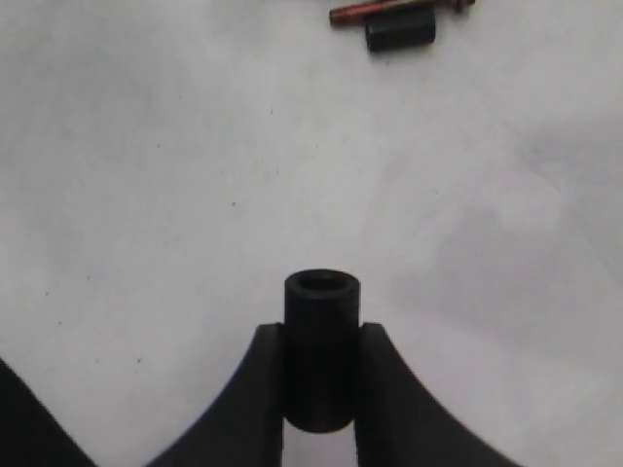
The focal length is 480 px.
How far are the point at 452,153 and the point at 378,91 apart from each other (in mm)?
53

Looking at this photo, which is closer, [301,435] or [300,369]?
[300,369]

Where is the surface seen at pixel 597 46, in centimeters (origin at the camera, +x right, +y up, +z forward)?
(15.0, 8.9, 25.7)

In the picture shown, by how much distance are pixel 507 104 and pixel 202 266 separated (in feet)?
0.624

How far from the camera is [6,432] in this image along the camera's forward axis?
279mm

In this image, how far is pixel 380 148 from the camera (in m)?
0.264

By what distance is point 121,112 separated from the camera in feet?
0.866

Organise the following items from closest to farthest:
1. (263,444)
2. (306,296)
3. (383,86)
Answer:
(263,444) < (306,296) < (383,86)

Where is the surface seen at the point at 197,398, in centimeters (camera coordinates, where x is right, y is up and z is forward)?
(-6.8, -10.7, 27.8)

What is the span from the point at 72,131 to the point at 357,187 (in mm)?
160

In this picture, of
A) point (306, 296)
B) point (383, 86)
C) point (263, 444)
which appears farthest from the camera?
point (383, 86)

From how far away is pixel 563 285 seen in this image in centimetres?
27.0

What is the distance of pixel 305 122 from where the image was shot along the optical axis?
0.263 metres

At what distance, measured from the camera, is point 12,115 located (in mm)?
265

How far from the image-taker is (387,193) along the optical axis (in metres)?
0.266

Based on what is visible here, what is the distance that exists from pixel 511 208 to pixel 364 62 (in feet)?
0.374

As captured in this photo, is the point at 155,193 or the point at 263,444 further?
the point at 155,193

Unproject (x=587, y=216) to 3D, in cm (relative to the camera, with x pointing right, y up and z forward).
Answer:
(15.0, -0.2, 26.6)

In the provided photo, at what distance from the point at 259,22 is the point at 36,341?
0.719ft

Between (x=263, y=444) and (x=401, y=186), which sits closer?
(x=263, y=444)

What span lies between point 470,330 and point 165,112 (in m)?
0.209

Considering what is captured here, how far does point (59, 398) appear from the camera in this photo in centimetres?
27.9

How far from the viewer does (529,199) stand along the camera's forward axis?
0.266m
